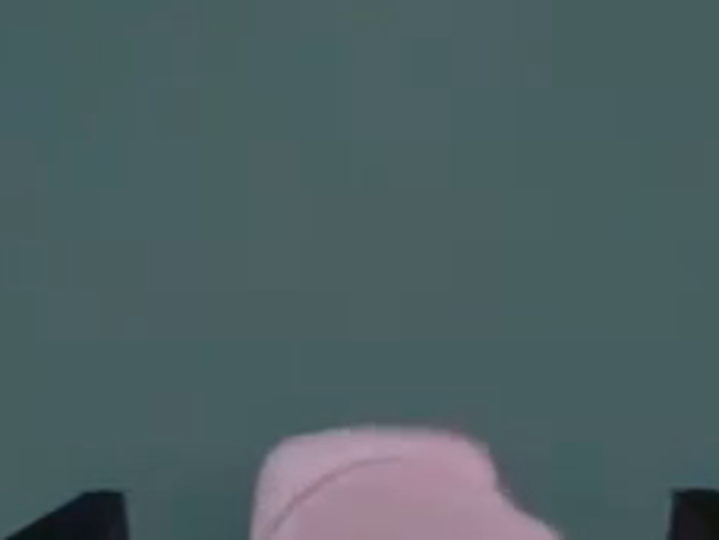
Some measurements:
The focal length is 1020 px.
Distance of the spot at (x=266, y=254) from the lens in centimetres? Return JSON.
Answer:
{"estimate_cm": 22.5}
Using depth, how far is the spot at (x=11, y=153) from the spot at (x=99, y=150) in centimetres? Return JSON.
Answer:
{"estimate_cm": 1.9}
Which of these is closer to the viewer: the spot at (x=61, y=522) or the spot at (x=99, y=150)? Return JSON.
Answer:
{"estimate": "spot at (x=61, y=522)"}
Measure how far the spot at (x=266, y=254) and the spot at (x=389, y=282) are from each other. Use centimetres. Return JSON.
Answer:
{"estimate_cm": 2.8}
If you stretched a string from the spot at (x=61, y=522) straight to the spot at (x=673, y=45), how long would it be in centimetres? Return JSON.
Answer:
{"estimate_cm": 20.0}
What's the distance from my viewpoint to the spot at (x=566, y=437) in centimetres? Return JSON.
Answer:
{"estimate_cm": 22.3}
Let me know the depth of the spot at (x=389, y=282). Use centimetres. Return JSON.
Answer:
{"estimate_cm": 22.7}
Camera-to-spot at (x=11, y=153) range in centimetres? Return JSON.
Answer:
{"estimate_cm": 22.4}
